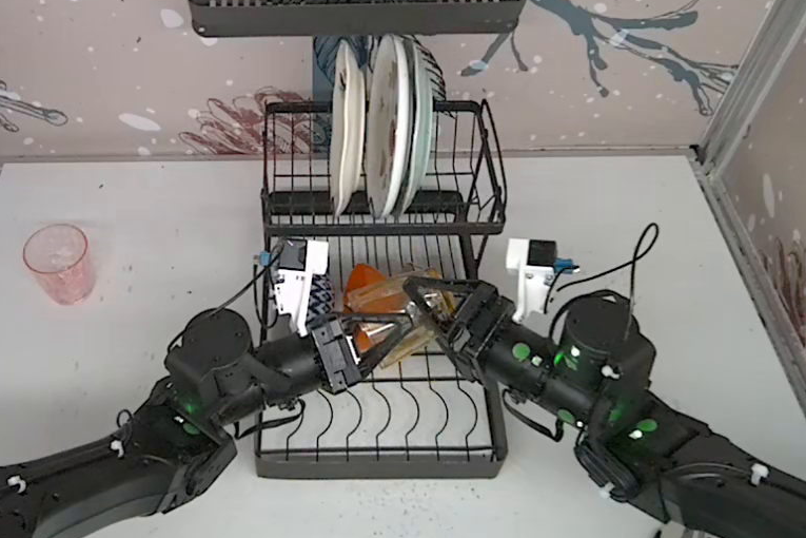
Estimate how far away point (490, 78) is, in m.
1.168
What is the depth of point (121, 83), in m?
1.177
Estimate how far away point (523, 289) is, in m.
0.725
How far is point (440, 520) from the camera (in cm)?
86.7
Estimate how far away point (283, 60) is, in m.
1.145
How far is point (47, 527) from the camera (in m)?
0.488
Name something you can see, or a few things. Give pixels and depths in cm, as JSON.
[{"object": "cream white plate", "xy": [348, 94], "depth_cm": 76.2}, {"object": "pink plastic cup", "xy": [62, 257], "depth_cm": 102.1}, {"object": "mint green plate", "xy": [408, 81], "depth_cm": 76.8}]
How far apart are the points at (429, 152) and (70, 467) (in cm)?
46.1
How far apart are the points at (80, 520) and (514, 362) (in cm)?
38.5
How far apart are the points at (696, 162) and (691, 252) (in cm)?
21.3
